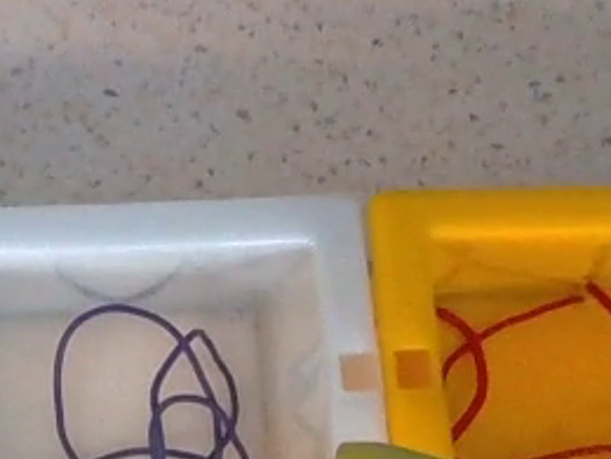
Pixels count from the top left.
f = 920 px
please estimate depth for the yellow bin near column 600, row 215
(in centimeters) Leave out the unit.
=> 19
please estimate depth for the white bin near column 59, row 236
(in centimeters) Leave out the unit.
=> 18
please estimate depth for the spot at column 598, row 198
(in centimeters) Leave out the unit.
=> 20
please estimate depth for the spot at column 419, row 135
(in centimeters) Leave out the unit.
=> 28
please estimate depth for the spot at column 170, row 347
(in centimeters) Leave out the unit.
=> 25
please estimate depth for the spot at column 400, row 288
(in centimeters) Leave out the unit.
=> 18
